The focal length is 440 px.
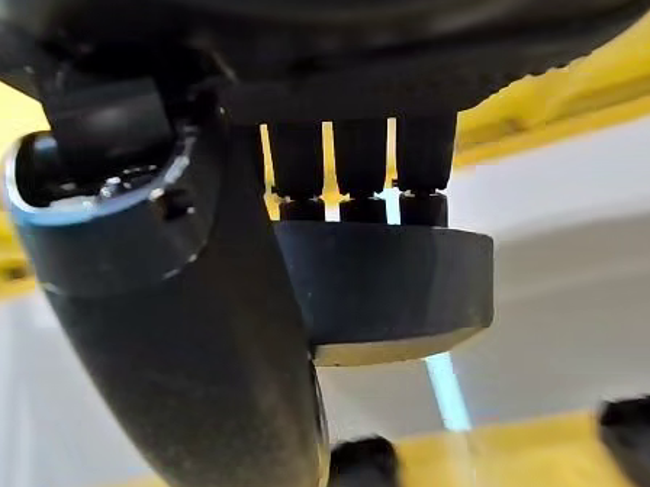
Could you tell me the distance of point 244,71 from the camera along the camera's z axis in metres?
0.062

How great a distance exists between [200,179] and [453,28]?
0.128 ft

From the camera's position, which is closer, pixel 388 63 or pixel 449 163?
pixel 388 63

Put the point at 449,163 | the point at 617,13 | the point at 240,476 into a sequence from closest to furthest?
the point at 617,13 → the point at 240,476 → the point at 449,163

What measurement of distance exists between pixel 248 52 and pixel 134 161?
0.022m

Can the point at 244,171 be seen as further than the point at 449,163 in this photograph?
No

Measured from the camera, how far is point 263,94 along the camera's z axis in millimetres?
70

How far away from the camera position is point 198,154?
0.196ft

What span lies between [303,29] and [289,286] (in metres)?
0.040

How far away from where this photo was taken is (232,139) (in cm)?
6.5

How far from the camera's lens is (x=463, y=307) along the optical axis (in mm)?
111

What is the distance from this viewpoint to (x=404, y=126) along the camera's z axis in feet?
0.398

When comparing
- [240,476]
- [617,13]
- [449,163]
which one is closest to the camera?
[617,13]

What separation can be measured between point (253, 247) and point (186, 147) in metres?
0.019

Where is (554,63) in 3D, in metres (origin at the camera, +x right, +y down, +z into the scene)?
(0.035, -0.027, 0.066)

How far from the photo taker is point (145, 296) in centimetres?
6.3

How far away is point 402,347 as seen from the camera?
0.341ft

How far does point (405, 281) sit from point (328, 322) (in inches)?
0.82

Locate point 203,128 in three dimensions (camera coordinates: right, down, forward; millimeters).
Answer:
(-17, -16, 61)

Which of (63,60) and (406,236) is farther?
(406,236)

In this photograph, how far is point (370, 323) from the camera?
99mm

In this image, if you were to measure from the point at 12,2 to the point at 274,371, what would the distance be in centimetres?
6.5

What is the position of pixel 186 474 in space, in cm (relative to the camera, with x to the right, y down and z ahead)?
(-2.5, 4.2, 8.1)
